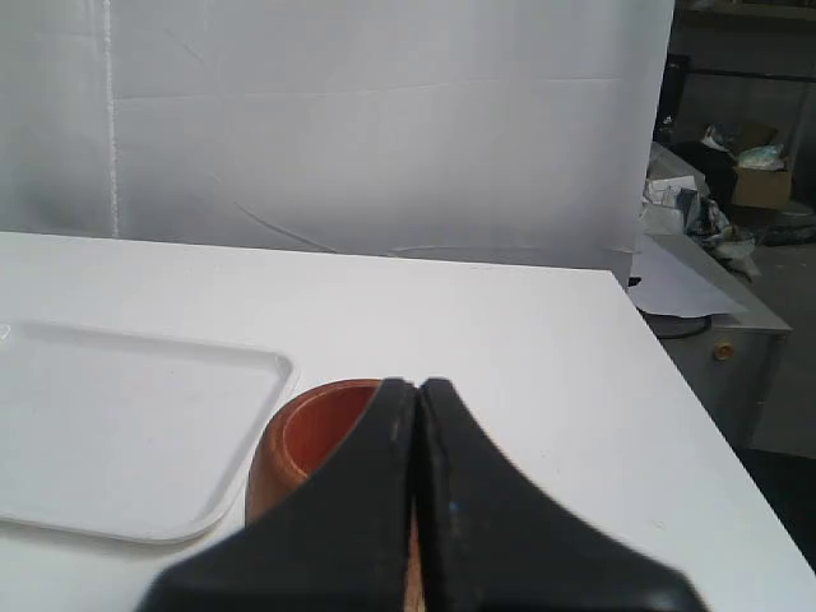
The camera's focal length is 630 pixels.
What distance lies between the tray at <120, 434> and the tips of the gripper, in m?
approx 0.363 m
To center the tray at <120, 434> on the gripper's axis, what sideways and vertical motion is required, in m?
0.189 m to the left and 0.168 m down
